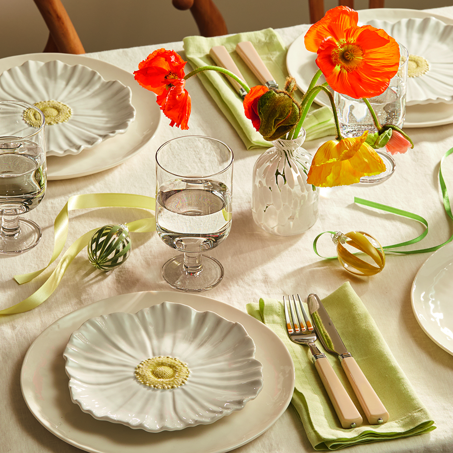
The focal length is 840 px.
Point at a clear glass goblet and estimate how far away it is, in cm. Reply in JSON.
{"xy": [194, 207], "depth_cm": 94.3}
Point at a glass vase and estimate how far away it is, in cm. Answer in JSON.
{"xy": [284, 189], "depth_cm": 102.0}
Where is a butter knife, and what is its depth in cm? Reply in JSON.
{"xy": [347, 362], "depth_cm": 87.5}
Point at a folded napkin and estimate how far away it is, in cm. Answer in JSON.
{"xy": [369, 364], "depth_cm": 88.6}
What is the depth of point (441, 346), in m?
0.91
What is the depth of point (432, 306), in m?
0.96
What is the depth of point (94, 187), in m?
1.13
